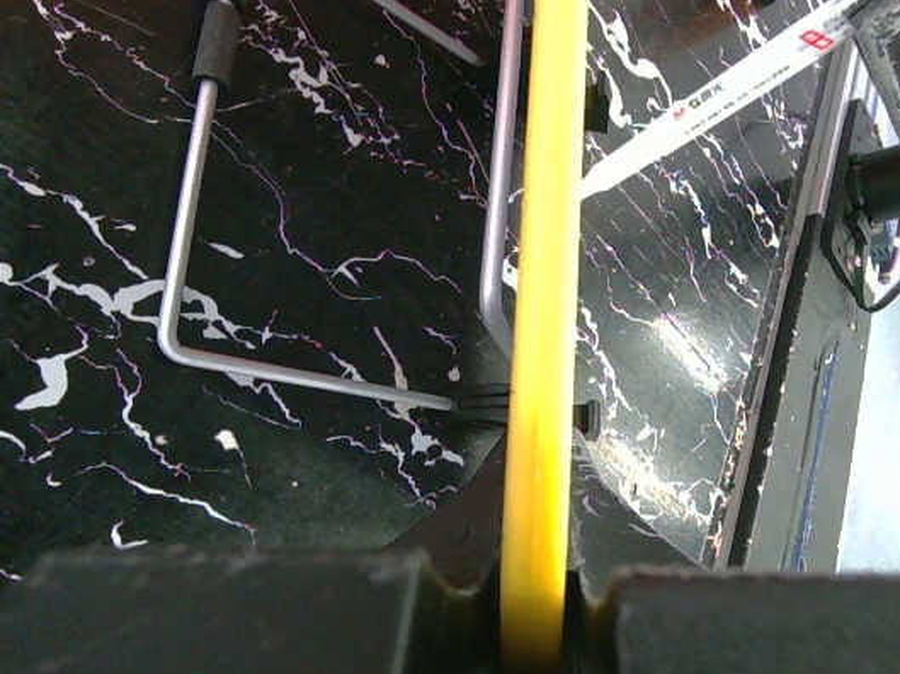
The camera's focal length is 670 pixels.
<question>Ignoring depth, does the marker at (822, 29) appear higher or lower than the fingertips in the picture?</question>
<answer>higher</answer>
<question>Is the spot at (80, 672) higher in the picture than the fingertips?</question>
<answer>no</answer>
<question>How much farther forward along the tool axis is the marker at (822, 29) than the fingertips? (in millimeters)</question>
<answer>83</answer>
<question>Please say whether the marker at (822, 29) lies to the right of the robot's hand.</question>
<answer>yes</answer>
